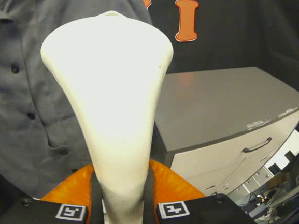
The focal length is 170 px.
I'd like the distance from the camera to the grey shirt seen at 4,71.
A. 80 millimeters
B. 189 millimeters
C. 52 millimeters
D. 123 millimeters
B
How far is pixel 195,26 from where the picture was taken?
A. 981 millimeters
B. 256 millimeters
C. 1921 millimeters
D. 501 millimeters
A
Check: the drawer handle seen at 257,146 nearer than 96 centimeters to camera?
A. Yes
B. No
A
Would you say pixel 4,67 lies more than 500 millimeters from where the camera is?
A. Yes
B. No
B
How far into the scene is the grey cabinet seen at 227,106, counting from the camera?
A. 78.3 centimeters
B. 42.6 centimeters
B
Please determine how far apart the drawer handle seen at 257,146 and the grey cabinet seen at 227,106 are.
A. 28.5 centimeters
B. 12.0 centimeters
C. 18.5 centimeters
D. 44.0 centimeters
C
